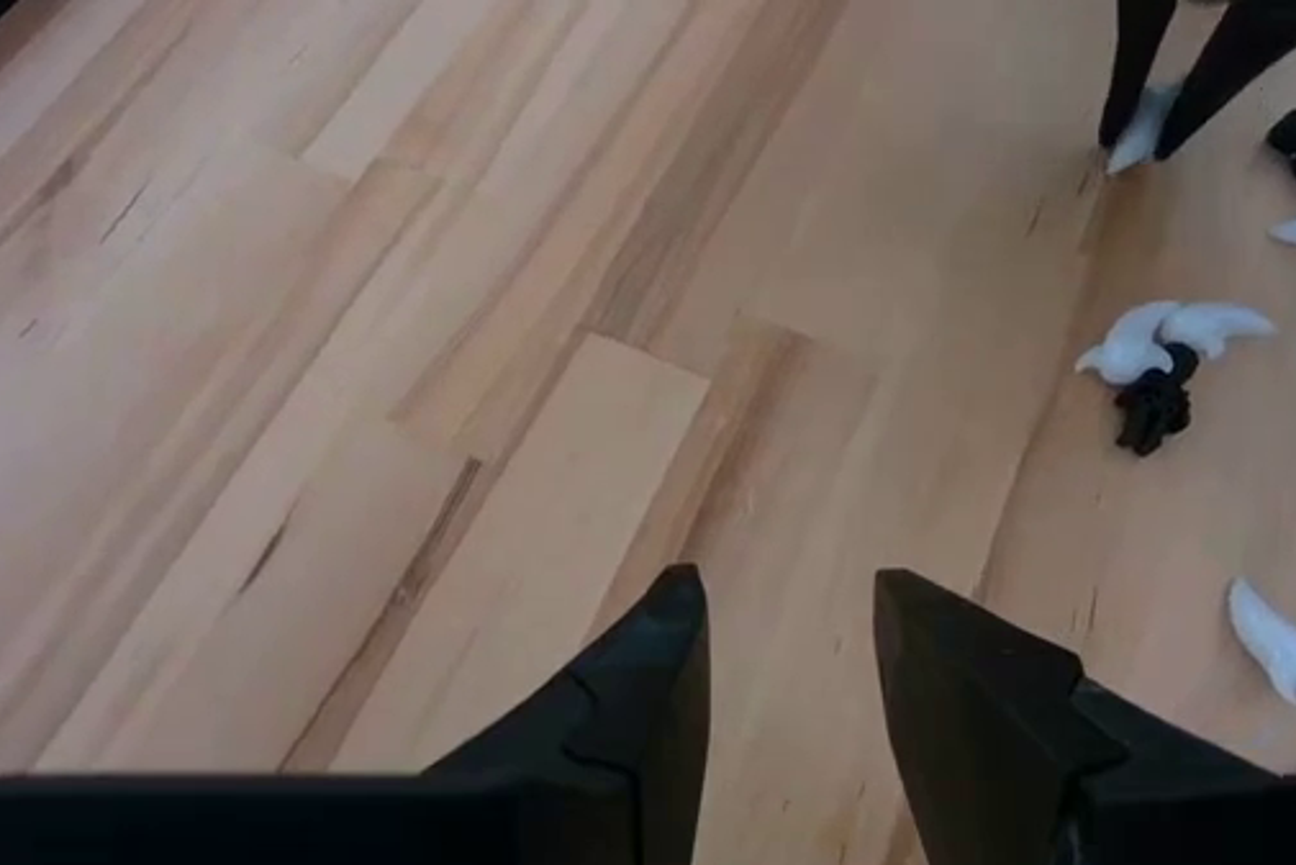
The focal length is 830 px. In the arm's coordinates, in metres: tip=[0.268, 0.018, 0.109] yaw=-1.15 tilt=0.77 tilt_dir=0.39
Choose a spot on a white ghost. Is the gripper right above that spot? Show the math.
White ghost: pixel (1289, 653)
Where the gripper would land: (761, 729)
Gap right in the image ≈ 0.139 m
Gap up in the image ≈ 0.018 m
Image right, in the arm's axes = (cos(yaw), sin(yaw)) = (cos(-1.15), sin(-1.15)) = (0.408, -0.913)
Image up, in the arm's axes = (-sin(yaw), cos(yaw)) = (0.913, 0.408)
Move = gap right × image right + gap up × image up = 0.139 × (0.408, -0.913) + 0.018 × (0.913, 0.408) = (0.073, -0.120) m
Goal = tip + move = (0.268, 0.018) + (0.073, -0.120) = (0.341, -0.102) m
Distance to move = √(0.073² + (-0.120)²) = 0.140 m
Lined up (within 0.02 m)? 0.140 ≥ 0.02, so no
